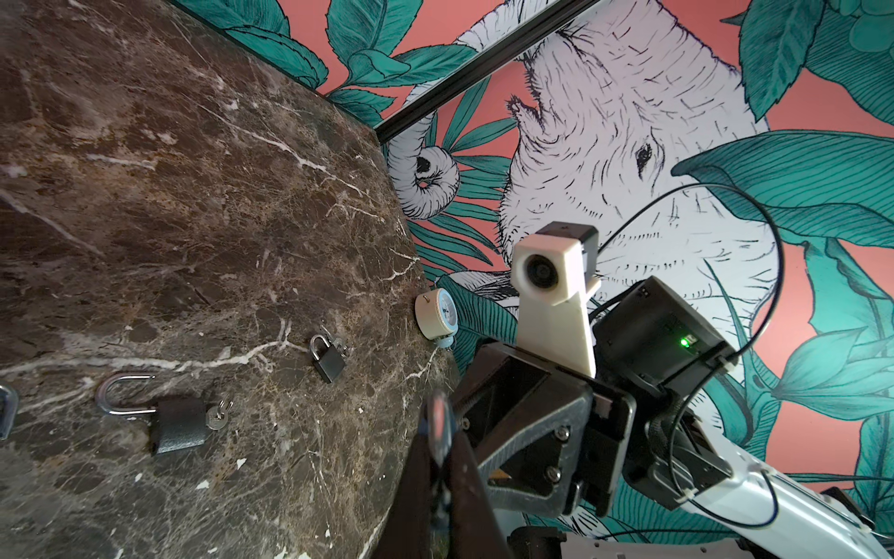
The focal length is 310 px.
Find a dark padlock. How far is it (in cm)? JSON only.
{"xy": [330, 359], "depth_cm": 35.9}
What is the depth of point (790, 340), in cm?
52.6
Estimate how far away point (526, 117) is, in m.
0.672
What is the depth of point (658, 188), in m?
0.586
